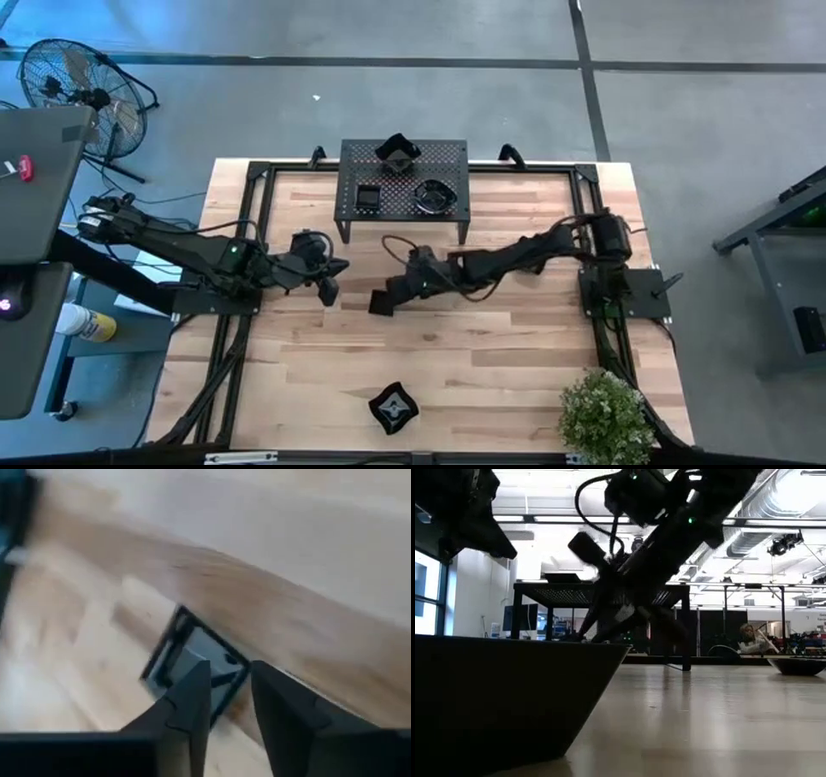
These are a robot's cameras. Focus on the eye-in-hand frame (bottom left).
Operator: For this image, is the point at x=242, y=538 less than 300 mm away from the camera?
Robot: Yes.
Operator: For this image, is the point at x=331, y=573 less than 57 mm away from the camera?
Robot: No.
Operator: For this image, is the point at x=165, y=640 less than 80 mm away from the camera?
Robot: No.
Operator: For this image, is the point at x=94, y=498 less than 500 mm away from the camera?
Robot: Yes.
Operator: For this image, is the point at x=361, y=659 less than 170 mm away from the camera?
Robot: Yes.
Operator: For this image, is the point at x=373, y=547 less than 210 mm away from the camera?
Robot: Yes.
